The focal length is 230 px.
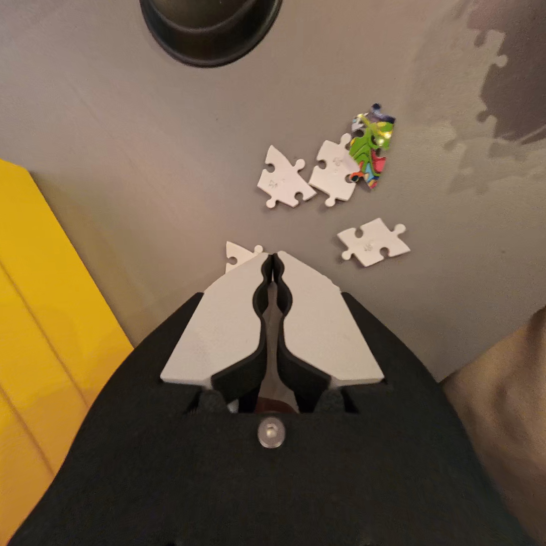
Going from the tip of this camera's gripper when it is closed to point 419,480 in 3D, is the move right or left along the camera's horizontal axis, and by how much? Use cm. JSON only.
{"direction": "right", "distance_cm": 2.7}

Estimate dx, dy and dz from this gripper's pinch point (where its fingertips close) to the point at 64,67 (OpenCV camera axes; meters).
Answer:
(-0.143, -0.130, 0.014)

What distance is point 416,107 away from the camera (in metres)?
0.133

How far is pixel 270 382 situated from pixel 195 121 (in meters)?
0.183

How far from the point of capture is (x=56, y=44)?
6.13 inches

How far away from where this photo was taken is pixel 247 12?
13.0 cm

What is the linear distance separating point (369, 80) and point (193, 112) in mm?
110

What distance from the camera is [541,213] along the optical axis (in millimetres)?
130

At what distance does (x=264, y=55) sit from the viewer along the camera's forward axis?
14.0 centimetres

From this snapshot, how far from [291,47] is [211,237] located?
125 millimetres

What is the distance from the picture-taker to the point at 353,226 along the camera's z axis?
144 mm

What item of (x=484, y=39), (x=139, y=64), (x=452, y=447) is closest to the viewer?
(x=452, y=447)

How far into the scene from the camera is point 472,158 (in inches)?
5.20

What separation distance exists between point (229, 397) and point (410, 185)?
14.8 cm

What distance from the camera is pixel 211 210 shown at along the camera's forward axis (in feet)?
0.508

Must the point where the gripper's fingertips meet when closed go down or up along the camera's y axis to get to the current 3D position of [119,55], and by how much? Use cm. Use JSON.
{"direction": "up", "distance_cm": 13.4}

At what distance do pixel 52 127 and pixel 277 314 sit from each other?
0.207 meters

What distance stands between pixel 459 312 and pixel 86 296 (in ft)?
0.795

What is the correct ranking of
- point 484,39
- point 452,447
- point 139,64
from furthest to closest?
point 139,64 > point 484,39 > point 452,447

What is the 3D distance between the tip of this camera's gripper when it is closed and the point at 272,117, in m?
0.087

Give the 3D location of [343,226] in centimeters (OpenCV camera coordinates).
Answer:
(4.4, -2.9, 14.5)

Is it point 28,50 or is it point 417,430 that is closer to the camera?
point 417,430

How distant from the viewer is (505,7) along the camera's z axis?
12.3cm

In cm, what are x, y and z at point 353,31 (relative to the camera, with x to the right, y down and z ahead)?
(4.6, -14.0, 13.3)

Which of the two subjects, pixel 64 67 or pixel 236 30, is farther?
pixel 64 67

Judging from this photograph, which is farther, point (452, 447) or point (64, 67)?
point (64, 67)

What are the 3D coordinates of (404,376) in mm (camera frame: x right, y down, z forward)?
(36, 29, 64)
